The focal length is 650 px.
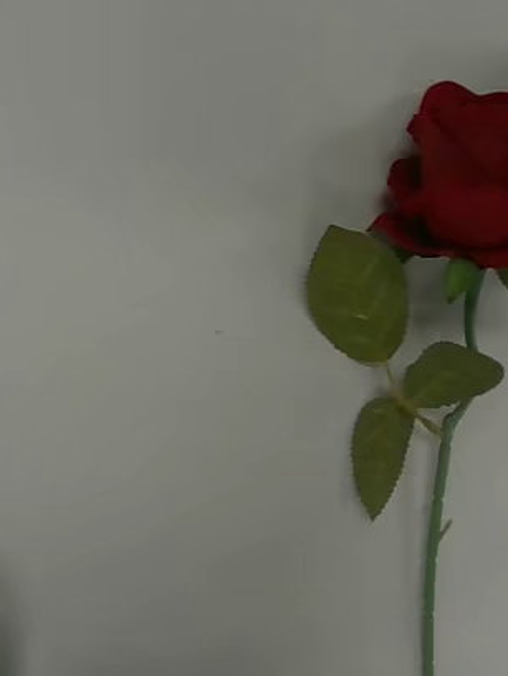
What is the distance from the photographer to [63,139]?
23.9 cm

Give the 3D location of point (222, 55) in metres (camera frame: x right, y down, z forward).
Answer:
(-0.012, -0.109, 0.254)

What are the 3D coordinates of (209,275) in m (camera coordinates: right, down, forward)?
(-0.018, -0.025, 0.265)

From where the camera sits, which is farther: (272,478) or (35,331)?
(272,478)

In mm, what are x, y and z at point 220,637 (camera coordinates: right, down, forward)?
(-15, 140, 295)

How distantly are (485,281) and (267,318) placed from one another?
11.3 cm

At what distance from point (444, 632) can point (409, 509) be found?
3.19 inches

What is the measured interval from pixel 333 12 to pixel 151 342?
0.499 feet

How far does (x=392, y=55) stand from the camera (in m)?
0.278

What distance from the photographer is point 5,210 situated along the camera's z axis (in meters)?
0.235

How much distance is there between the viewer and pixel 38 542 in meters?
0.258

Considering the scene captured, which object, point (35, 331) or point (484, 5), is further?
point (484, 5)

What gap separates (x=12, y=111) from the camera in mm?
231

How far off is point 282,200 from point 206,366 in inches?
2.97

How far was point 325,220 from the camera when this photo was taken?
279 mm

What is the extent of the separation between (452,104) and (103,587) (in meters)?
0.241

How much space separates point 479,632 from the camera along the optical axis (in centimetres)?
35.1

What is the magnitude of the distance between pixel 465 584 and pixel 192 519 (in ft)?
0.532

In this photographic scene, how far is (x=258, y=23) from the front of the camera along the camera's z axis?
0.843 feet

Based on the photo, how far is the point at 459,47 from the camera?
11.36 inches

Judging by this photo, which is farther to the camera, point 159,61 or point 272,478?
point 272,478
